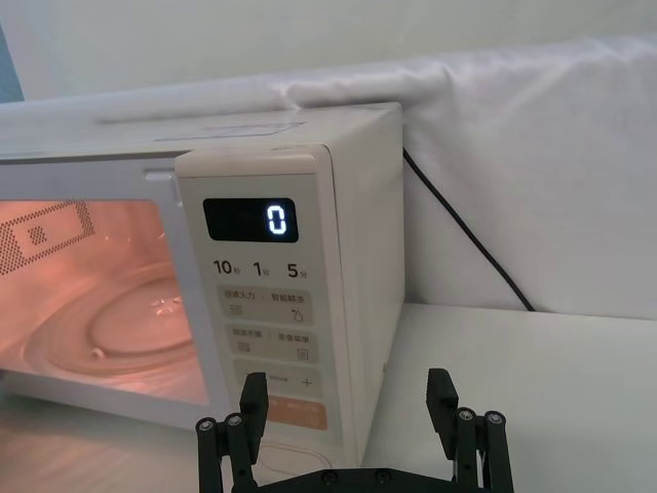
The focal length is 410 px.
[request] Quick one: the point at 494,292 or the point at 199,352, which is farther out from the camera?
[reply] The point at 494,292
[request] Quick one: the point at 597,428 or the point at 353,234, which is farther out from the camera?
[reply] The point at 597,428
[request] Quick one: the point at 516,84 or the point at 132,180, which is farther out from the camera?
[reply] The point at 516,84
